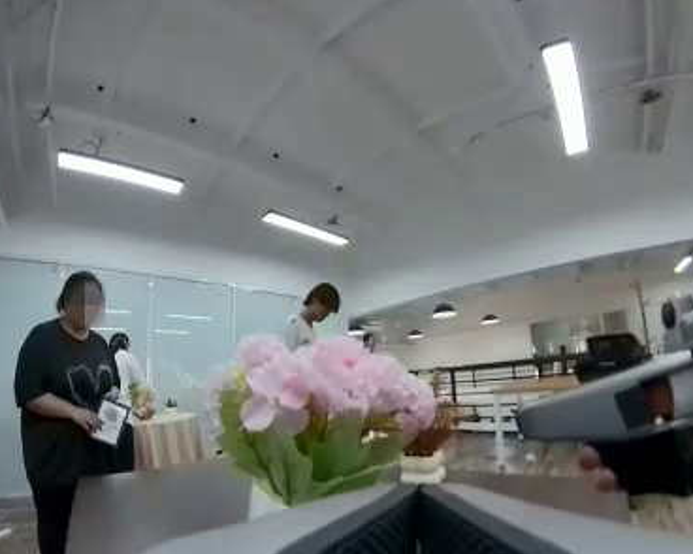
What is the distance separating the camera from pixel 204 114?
2895 millimetres

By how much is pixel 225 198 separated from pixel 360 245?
2.485 meters

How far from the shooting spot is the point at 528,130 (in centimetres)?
291.7

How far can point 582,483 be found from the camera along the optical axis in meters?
0.334

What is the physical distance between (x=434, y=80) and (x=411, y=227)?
2483 millimetres

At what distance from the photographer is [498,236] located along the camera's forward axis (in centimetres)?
363.7

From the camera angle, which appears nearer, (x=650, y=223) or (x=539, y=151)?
(x=650, y=223)

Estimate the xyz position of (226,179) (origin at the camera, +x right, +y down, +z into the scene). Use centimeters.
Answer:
(-157.7, -129.6, 378.3)

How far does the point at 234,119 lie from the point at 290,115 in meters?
0.604

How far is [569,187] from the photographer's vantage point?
3030mm

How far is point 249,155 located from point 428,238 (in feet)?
9.135

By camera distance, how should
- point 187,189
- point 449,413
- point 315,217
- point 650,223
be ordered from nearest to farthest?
point 449,413, point 650,223, point 187,189, point 315,217

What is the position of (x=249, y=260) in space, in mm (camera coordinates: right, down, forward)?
(-1429, -259, 4298)

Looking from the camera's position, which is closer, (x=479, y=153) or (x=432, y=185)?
(x=479, y=153)

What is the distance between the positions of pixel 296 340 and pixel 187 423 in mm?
1388

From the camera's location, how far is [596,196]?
2.760 metres

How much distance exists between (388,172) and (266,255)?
2182mm

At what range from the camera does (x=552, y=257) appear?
9.905ft

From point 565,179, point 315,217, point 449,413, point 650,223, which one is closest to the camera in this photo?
point 449,413

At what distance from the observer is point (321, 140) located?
342.2cm

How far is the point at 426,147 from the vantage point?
10.859 ft

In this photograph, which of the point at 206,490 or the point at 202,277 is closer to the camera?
the point at 206,490

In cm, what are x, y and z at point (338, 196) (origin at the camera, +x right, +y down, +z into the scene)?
(-13.9, -118.0, 429.4)
